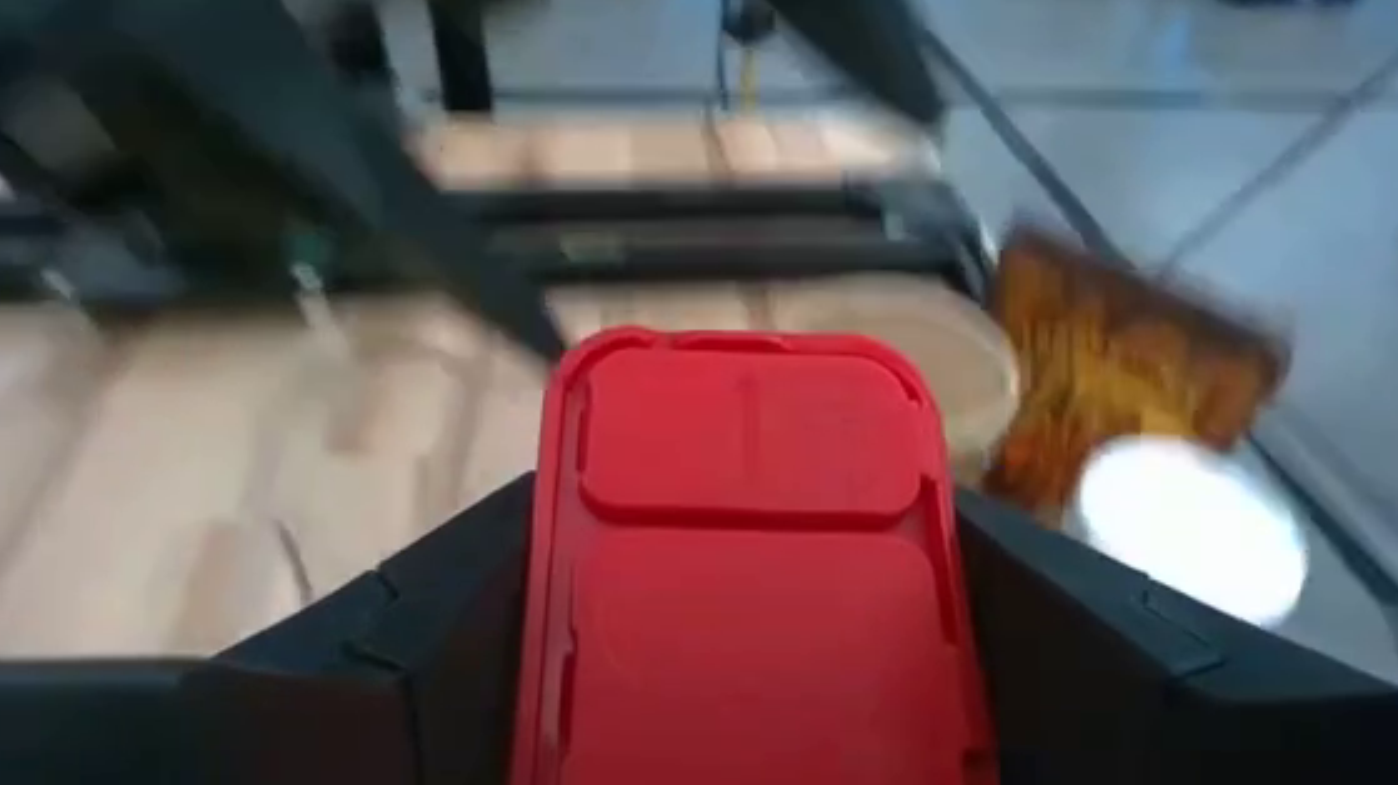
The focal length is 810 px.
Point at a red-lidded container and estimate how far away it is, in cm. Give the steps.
Pixel: (749, 673)
Edge pixels: (531, 570), (961, 570)
Size in the image = 961 − 531 = 430 px
Physical size ≈ 4.6 cm
Depth = focal length × physical size / size in the image = 810 × 4.6 / 430 = 8.7 cm
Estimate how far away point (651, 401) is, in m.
0.093
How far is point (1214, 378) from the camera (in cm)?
21.4
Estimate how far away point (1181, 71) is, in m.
2.774
